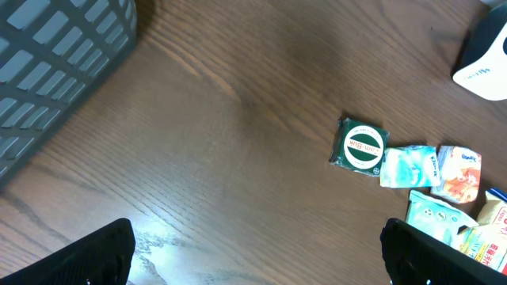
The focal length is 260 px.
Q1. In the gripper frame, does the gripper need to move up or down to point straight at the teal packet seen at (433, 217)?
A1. Down.

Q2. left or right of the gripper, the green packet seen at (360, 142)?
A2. Right.

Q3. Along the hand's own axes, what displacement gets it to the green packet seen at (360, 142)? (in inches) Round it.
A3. 5 inches to the right, 3 inches down and 9 inches forward.

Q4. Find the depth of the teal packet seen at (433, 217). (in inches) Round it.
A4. 14 inches.

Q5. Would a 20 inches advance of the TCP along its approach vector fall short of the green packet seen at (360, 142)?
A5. No.

